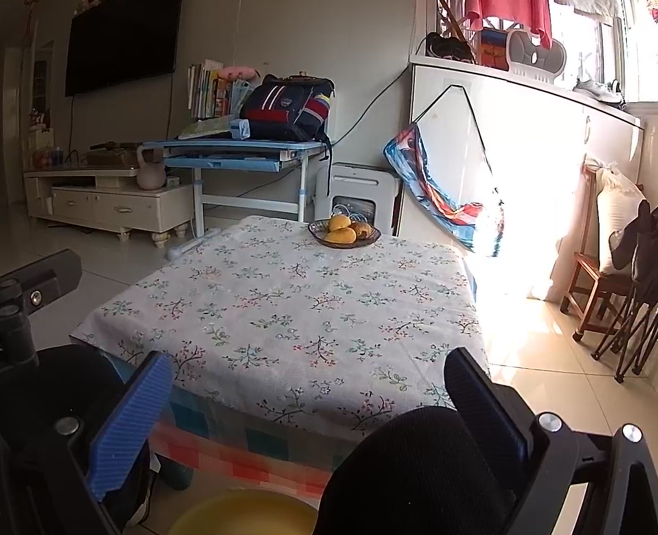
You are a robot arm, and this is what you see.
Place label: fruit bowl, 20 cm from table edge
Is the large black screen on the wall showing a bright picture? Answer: No, the screen is dark.
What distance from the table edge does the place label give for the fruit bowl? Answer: 20 cm
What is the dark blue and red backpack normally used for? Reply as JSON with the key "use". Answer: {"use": "carrying books and belongings"}
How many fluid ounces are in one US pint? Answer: 16 fluid ounces
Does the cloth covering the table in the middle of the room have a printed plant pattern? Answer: Yes, it does.
How far from the yellow basin seen at (210, 534) is the surface at (276, 236)? Tell me briefly. Answer: approx 1.8 ft
